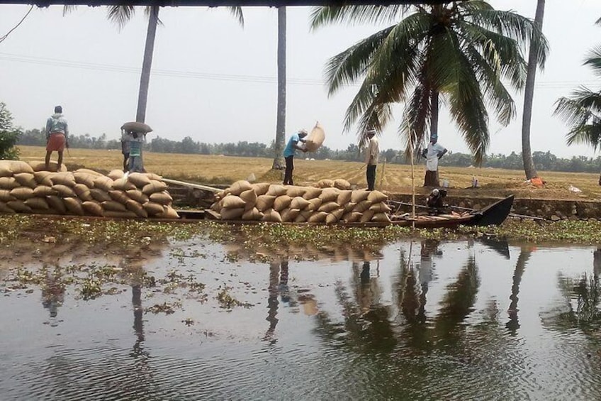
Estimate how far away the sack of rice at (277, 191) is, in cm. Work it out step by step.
Edges: (266, 192), (286, 193)
Physical span ≈ 38.7 cm
Span in the image = √((286 − 266)² + (193 − 192)²) = 20 px
Focal length ≈ 690 px
Depth = focal length × physical span ÷ span in the image = 690 × 38.7 ÷ 20 = 1335.2 cm
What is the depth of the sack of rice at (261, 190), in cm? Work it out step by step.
Edges: (252, 185), (269, 185)
Physical span ≈ 34.4 cm
Span in the image = 269 − 252 = 17 px
Depth = focal length × physical span ÷ span in the image = 690 × 34.4 ÷ 17 = 1396.2 cm
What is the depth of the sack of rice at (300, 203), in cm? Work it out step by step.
Edges: (290, 203), (309, 203)
Physical span ≈ 37.3 cm
Span in the image = 309 − 290 = 19 px
Depth = focal length × physical span ÷ span in the image = 690 × 37.3 ÷ 19 = 1354.6 cm
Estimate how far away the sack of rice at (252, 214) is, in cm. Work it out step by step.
Edges: (242, 219), (259, 210)
Physical span ≈ 36.1 cm
Span in the image = √((259 − 242)² + (219 − 210)²) = 19 px
Depth = focal length × physical span ÷ span in the image = 690 × 36.1 ÷ 19 = 1311.0 cm
